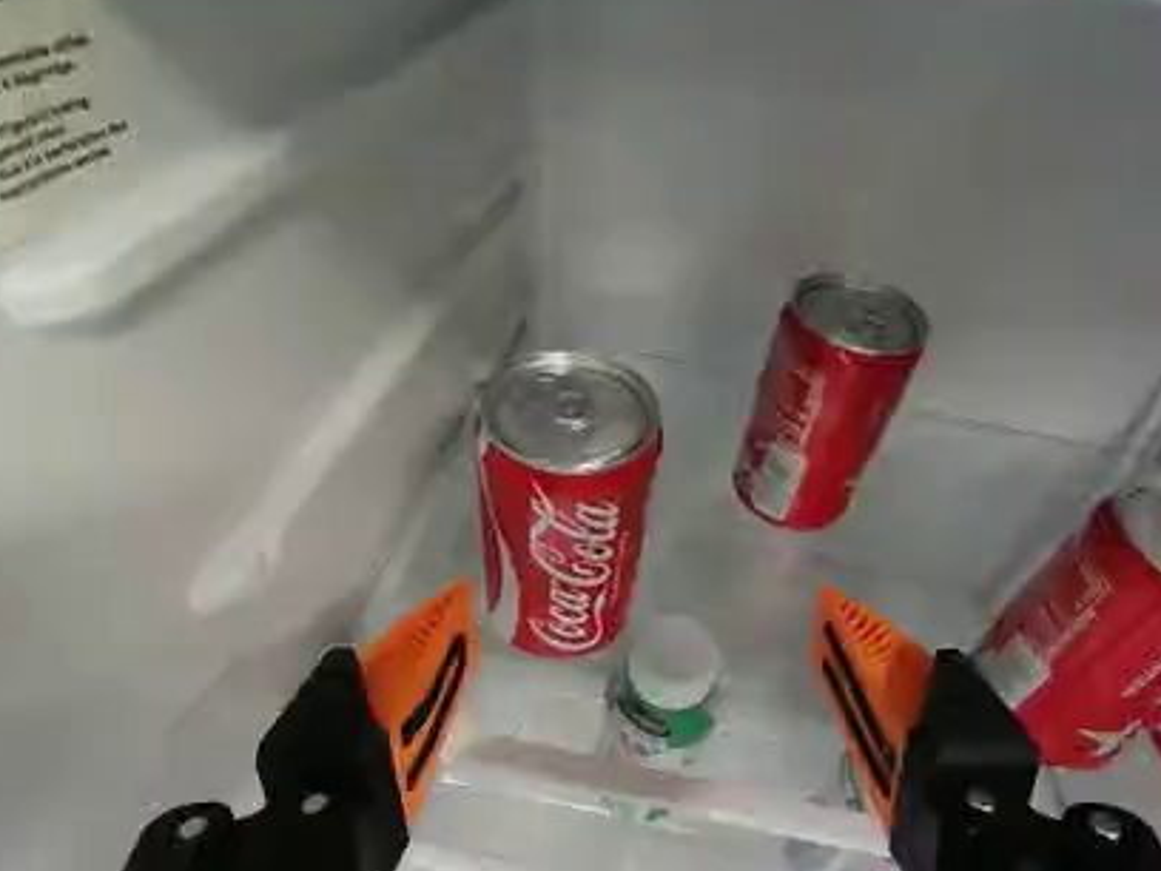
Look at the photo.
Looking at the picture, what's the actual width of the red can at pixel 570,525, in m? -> Looks like 0.05 m.
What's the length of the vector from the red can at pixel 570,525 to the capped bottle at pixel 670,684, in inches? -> About 5 in apart.
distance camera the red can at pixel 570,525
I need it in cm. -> The camera is 20 cm from the red can at pixel 570,525.
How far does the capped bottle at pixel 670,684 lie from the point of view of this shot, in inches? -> Its depth is about 12 in.
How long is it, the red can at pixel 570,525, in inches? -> About 4 in, I think.
